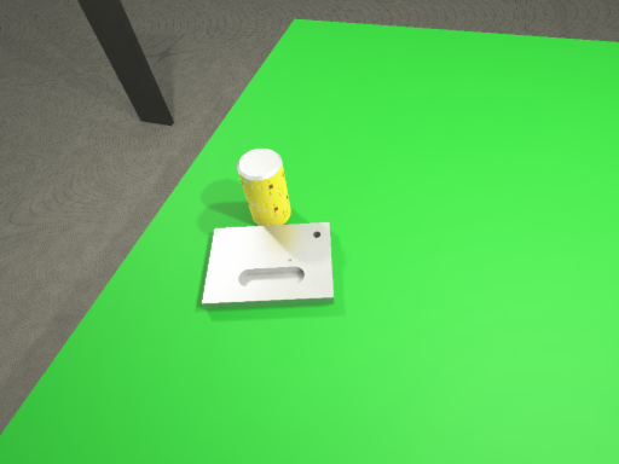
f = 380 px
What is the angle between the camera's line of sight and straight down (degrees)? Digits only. 37
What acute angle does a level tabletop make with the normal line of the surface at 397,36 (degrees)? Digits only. 90
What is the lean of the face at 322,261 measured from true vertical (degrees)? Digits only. 90
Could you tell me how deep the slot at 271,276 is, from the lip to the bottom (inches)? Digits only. 0.6
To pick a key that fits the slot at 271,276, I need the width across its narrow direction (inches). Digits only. 1.2
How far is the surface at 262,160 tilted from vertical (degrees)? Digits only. 90
